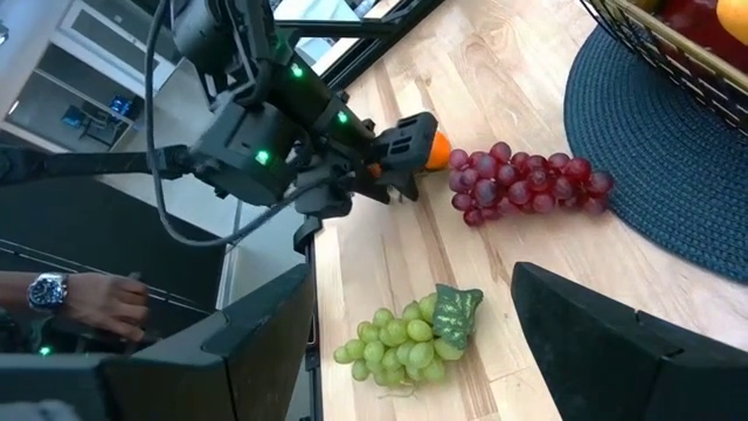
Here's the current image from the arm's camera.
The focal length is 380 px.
the green fruit at <418, 329> left/right of gripper: Right
the green fruit at <418, 329> forward offset from the fingertips along the approach axis: 15 centimetres
Camera frame vertical offset sign from the gripper axis for the green fruit at <418, 329>: Down
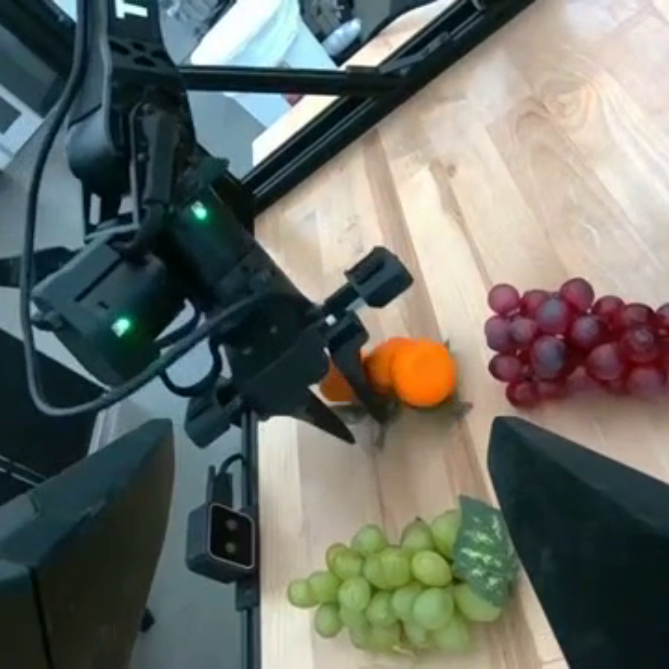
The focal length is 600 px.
the green fruit at <478, 610> left/right of gripper: Right
the green fruit at <478, 610> forward offset from the fingertips along the approach axis: 13 centimetres
Camera frame vertical offset sign from the gripper axis for the green fruit at <478, 610>: Down
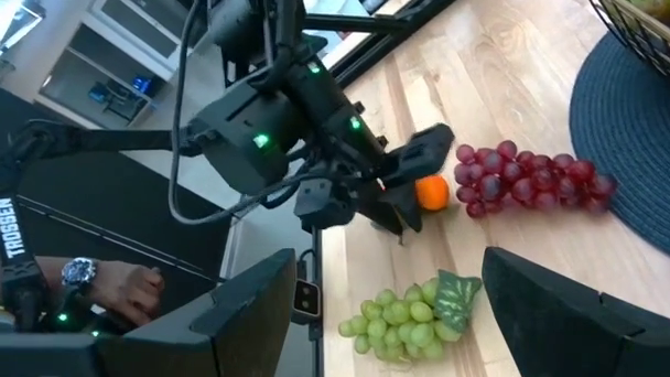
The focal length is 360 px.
the green fruit at <422, 313> left/right of gripper: Right
the green fruit at <422, 313> forward offset from the fingertips along the approach axis: 15 centimetres
Camera frame vertical offset sign from the gripper axis for the green fruit at <422, 313>: Down
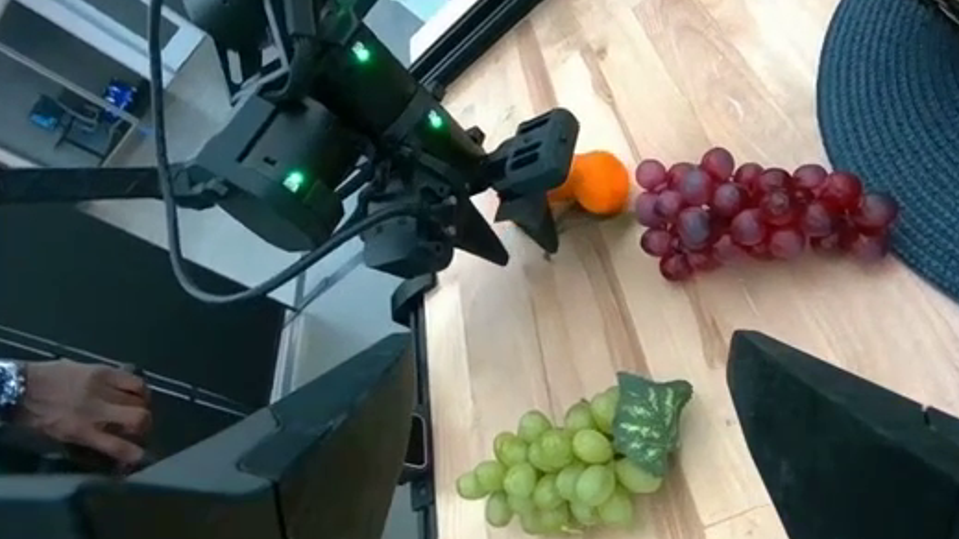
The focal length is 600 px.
the green fruit at <643, 482> left/right of gripper: Right
the green fruit at <643, 482> forward offset from the fingertips along the approach axis: 14 centimetres
Camera frame vertical offset sign from the gripper axis for the green fruit at <643, 482>: Down
